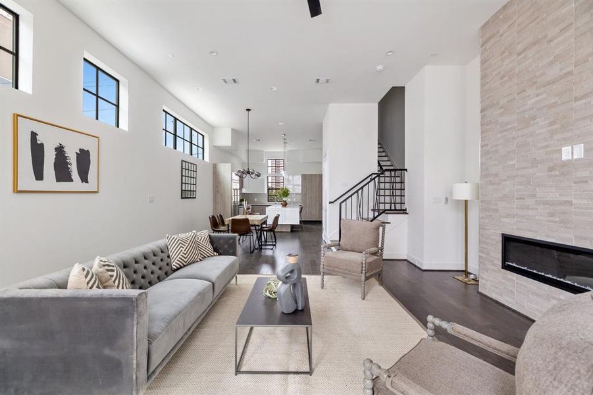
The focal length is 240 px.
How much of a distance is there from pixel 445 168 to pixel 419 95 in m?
1.41

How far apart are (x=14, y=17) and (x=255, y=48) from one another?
255cm

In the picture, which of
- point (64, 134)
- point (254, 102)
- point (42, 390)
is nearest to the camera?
point (42, 390)

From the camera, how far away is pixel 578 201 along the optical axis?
212 centimetres

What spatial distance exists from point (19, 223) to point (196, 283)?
1.91 m

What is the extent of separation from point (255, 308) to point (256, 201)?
1052 cm

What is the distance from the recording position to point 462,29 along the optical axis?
3252mm

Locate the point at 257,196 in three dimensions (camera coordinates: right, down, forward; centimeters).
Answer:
(-198, -5, 1235)

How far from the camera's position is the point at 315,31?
10.5ft

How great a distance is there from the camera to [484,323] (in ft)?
7.98

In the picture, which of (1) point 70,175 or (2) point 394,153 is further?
(2) point 394,153

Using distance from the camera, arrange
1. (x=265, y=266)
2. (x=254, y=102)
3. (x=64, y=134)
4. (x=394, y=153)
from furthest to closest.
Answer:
(x=394, y=153) > (x=254, y=102) > (x=265, y=266) > (x=64, y=134)

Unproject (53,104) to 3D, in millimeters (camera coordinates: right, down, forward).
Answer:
(-2758, -1058, 2746)

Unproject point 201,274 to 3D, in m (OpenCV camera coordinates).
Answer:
(-1.01, 0.82, 2.57)

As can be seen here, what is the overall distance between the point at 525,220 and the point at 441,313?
134cm

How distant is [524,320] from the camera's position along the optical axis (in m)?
2.50

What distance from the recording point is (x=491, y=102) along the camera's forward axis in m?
3.05

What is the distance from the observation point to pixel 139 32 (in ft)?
10.7

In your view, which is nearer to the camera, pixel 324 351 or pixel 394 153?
pixel 324 351

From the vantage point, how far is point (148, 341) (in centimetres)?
147

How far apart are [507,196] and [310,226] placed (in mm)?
7642

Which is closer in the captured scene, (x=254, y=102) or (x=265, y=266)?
(x=265, y=266)

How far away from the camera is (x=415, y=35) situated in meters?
3.31
